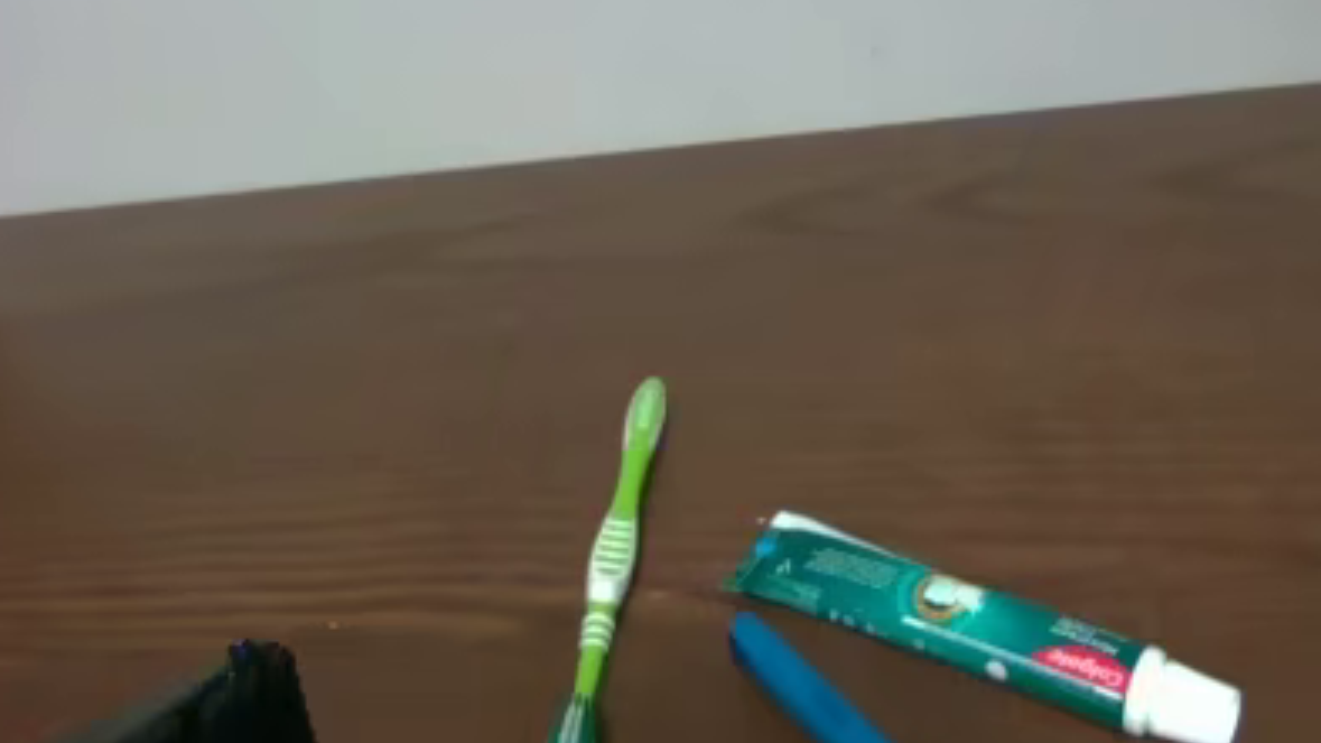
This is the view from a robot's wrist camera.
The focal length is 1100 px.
The width of the teal toothpaste tube is 2.2 cm.
Tip to tip, the teal toothpaste tube measures about 13.9 cm.
